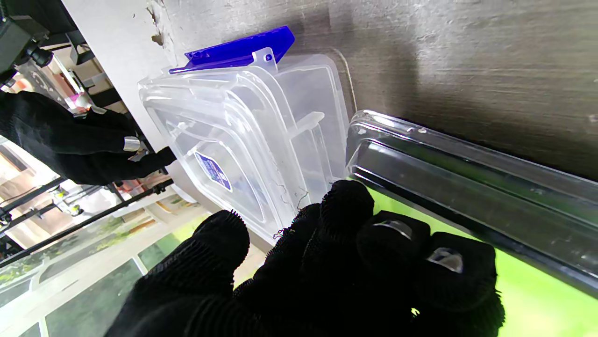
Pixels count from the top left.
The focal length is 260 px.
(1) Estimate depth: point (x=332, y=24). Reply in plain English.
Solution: The camera depth at point (x=332, y=24) is 15 cm.
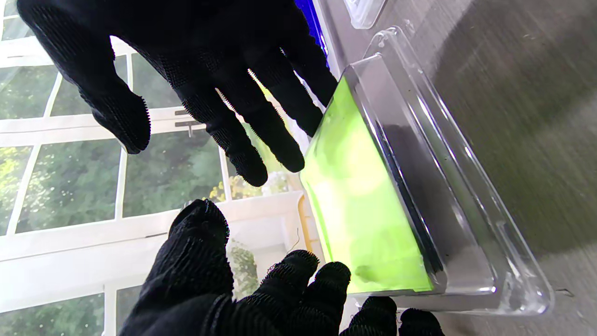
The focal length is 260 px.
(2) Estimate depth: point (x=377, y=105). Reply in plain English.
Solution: The camera depth at point (x=377, y=105) is 12 cm.
